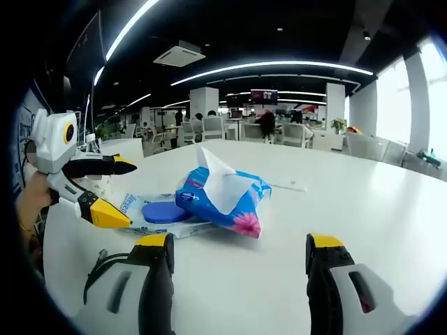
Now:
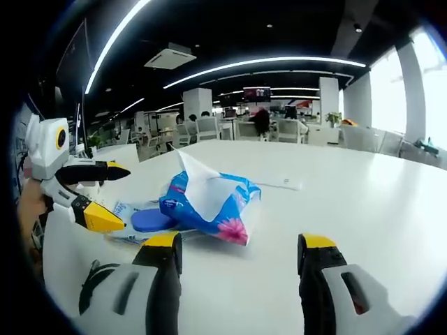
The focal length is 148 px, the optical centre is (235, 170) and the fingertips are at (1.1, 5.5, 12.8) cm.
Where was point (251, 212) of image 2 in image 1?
[263, 208]
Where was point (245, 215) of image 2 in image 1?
[259, 210]
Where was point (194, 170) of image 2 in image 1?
[214, 166]
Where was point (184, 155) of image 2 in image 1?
[206, 151]
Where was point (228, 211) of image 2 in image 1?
[243, 206]
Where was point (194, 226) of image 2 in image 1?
[209, 219]
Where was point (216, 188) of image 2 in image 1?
[232, 184]
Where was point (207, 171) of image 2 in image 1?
[224, 167]
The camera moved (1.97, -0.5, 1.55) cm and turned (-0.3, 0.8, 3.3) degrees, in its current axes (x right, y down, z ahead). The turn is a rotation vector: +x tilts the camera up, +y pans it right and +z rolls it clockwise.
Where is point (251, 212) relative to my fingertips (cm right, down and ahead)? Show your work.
Same point in image 1: (263, 208)
Lens distortion: small
Without the rotation = (263, 208) rotated by (0.3, -0.8, -3.3) degrees = (263, 205)
Shift in x = 263 − 251 = 12 px
Pixels from centre = 263 − 235 = 28 px
Depth = (focal length × move right − pixels from centre × move ahead) ÷ shift = (148 × 1.97 − 28 × 1.55) ÷ 12 = (291.56 − 43.4) ÷ 12 = 248.16 ÷ 12 = 20.7 cm
Right of the camera ≈ 2.2 cm
Down from the camera ≈ 6.2 cm
From the fingertips = (right, down, depth) − fingertips = (2.2, 6.2, 20.7) − (1.1, 5.5, 12.8) = (1.1, 0.7, 7.9) cm
Between the fingers? no
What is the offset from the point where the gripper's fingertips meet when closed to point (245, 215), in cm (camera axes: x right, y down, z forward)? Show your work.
Same point in image 1: (259, 210)
Lens distortion: small
Without the rotation = (259, 210) rotated by (0.3, -0.8, -3.3) degrees = (259, 208)
Shift in x = 259 − 245 = 14 px
Pixels from centre = 259 − 235 = 24 px
Depth = (focal length × move right − pixels from centre × move ahead) ÷ shift = (148 × 1.97 − 24 × 1.55) ÷ 14 = (291.56 − 37.2) ÷ 14 = 254.36 ÷ 14 = 18.2 cm
Right of the camera ≈ 1.2 cm
Down from the camera ≈ 5.8 cm
From the fingertips = (right, down, depth) − fingertips = (1.2, 5.8, 18.2) − (1.1, 5.5, 12.8) = (0.1, 0.3, 5.4) cm
Between the fingers? no
